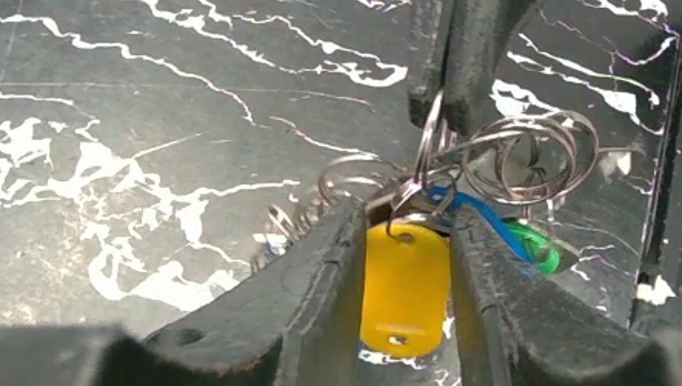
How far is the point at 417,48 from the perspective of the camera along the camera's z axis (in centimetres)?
12.1

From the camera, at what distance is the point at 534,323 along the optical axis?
7.9 cm

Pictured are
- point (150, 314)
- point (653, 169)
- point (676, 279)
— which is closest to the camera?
point (150, 314)

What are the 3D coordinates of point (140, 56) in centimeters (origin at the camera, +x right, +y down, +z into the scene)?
(-9.6, -6.7, 33.0)

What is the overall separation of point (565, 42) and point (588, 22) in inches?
0.94

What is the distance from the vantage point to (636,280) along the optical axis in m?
0.293

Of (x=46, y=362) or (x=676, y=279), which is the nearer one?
(x=46, y=362)

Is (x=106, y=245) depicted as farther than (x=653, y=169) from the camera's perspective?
No

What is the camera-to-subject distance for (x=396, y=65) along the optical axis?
1.105 feet

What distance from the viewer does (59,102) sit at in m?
0.314

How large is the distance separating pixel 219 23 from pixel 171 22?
0.023 meters

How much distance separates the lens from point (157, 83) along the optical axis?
32.3 cm

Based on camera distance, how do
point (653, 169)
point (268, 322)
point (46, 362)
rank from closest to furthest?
point (46, 362) < point (268, 322) < point (653, 169)

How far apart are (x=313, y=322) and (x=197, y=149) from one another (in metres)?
0.235

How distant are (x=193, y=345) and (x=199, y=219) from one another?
0.727ft

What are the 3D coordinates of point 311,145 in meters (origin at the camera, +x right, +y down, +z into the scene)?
(-0.013, -0.023, 0.311)

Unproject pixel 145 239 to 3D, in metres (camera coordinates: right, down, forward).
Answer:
(-0.079, 0.018, 0.286)

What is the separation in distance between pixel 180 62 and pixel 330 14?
8.1cm

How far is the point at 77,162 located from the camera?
30.1 cm

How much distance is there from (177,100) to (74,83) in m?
0.048

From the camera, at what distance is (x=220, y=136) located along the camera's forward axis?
1.020ft

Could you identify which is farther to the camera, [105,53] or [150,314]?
[105,53]

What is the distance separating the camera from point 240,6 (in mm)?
348
